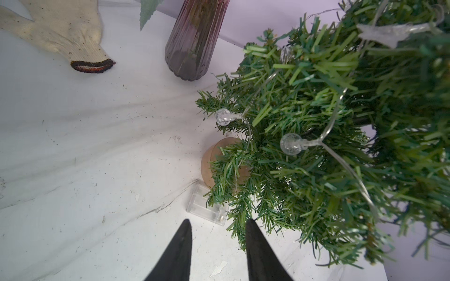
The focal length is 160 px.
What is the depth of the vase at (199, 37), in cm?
30.5
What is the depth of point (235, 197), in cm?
19.9
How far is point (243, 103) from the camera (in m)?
0.164
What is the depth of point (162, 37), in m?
0.381
